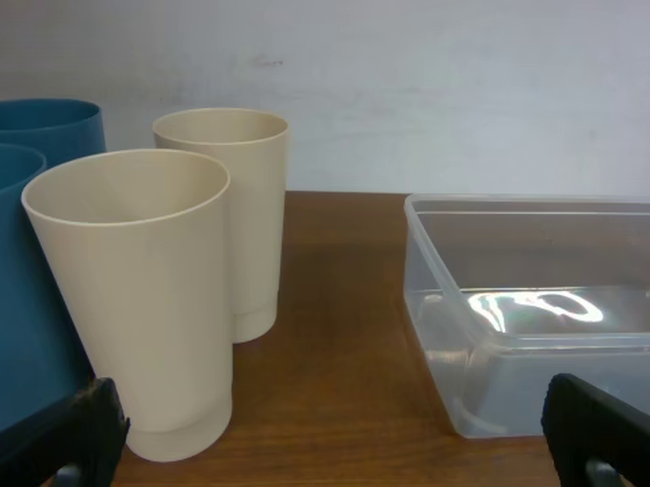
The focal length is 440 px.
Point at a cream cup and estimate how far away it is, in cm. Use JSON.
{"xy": [148, 298], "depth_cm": 19.1}
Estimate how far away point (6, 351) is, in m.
0.219
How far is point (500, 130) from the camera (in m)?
0.609
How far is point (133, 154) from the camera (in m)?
0.239
